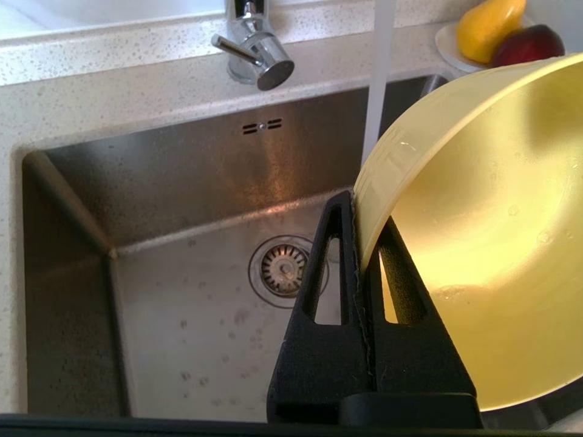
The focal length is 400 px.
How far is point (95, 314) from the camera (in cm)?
43.7
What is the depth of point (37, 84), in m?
0.417
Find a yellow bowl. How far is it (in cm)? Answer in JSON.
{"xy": [481, 213], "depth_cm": 18.6}
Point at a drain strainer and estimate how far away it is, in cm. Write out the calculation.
Location: (279, 258)
Edge pixels: (267, 302), (285, 235)
Apparent span = sqrt((285 - 267)^2 + (302 - 235)^2) = 69 px
Real span: about 10.0 cm
Distance from the camera = focal length * real span / apparent span = 400 * 10.0 / 69 = 58.0 cm
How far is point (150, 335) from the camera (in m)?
0.492
